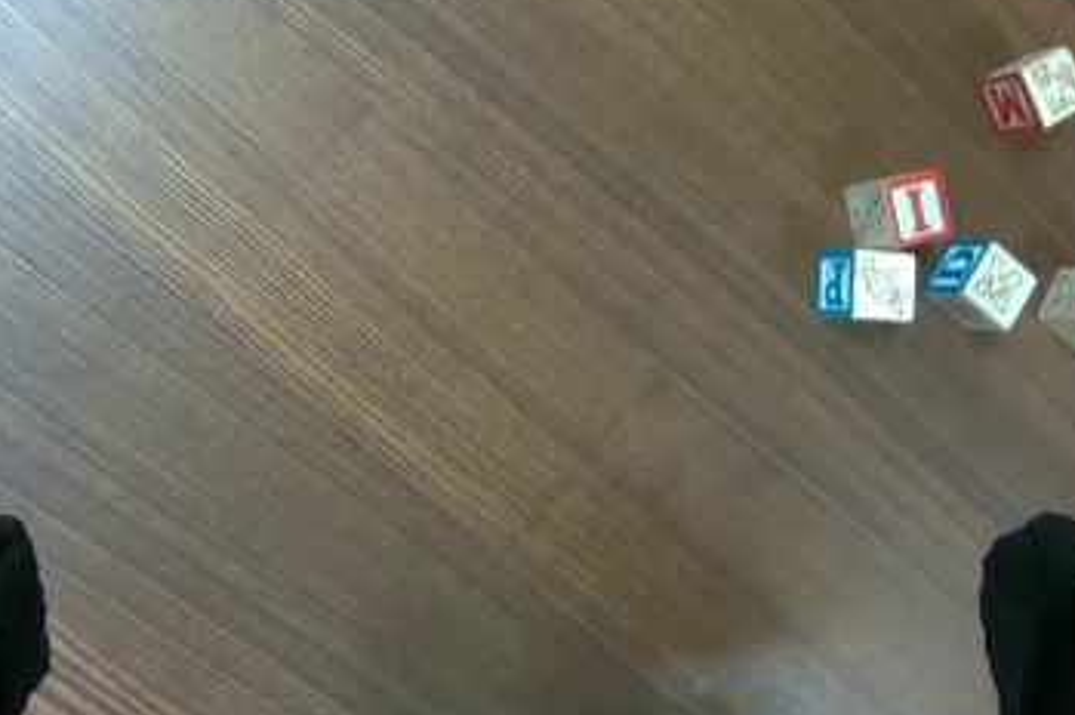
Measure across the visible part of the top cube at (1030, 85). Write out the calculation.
True span ≈ 3.6 cm
Endpoints: (1018, 60), (1052, 129)
Apparent span = √((1052 - 1018)² + (129 - 60)²) = 77 px
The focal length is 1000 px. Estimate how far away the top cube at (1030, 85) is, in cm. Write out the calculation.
Depth = focal length · true span / apparent span = 1000 · 3.6 / 77 = 46.8 cm
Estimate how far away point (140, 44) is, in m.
0.39
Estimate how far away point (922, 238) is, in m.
0.44
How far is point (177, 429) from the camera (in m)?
0.38
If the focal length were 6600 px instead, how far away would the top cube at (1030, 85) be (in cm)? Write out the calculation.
Depth = focal length · true span / apparent span = 6600 · 3.6 / 77 = 308.6 cm
